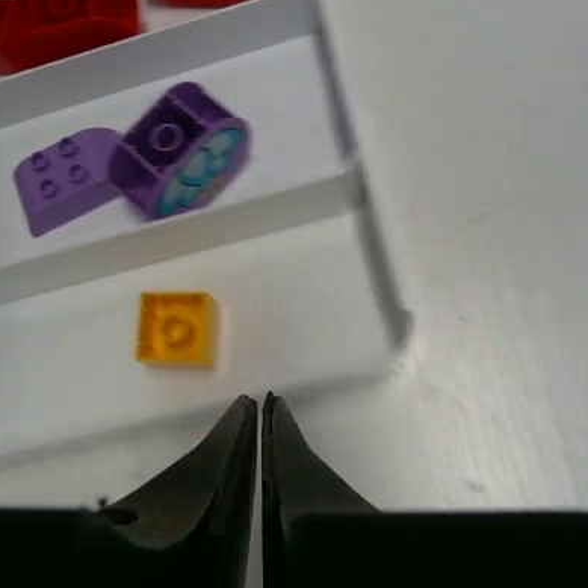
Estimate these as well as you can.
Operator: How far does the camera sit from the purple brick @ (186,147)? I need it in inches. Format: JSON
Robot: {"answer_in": 10.4}
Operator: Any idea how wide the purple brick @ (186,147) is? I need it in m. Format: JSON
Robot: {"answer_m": 0.062}
